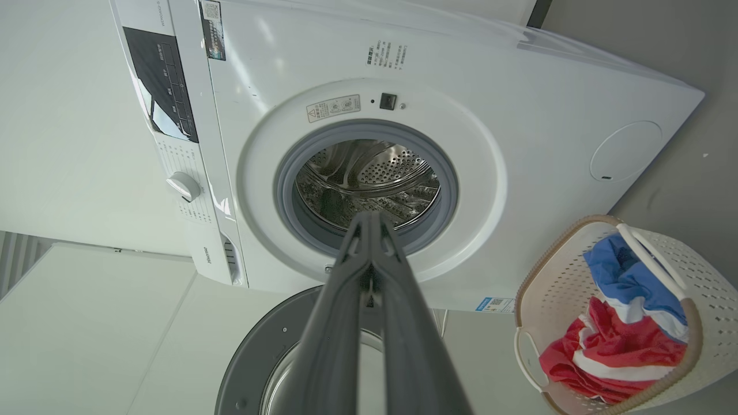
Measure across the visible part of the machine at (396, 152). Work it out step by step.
Physical size ≈ 80.7 cm
Endpoints: (150, 129), (638, 175)
Size in pixels = √((638 - 150)² + (175 - 129)²) = 490 px
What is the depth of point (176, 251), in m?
1.401
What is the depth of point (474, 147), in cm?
45.9
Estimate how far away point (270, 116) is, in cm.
42.2
